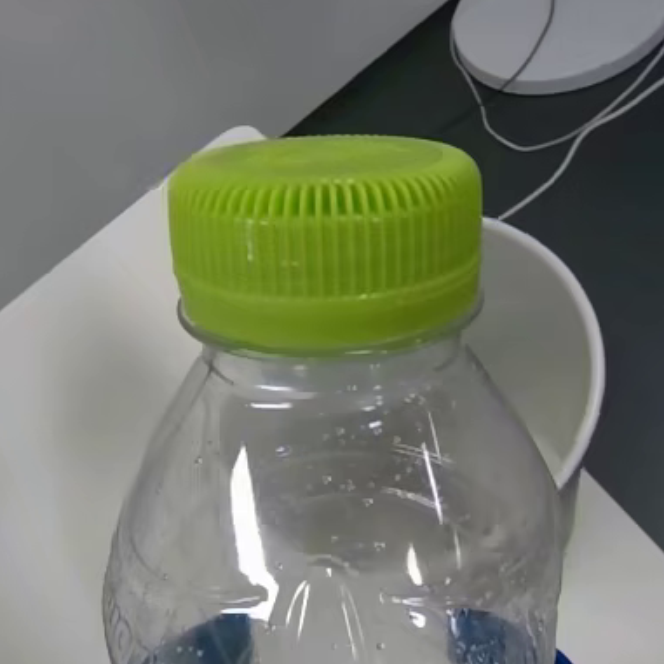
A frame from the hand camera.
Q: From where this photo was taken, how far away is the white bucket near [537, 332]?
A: 39.7 centimetres
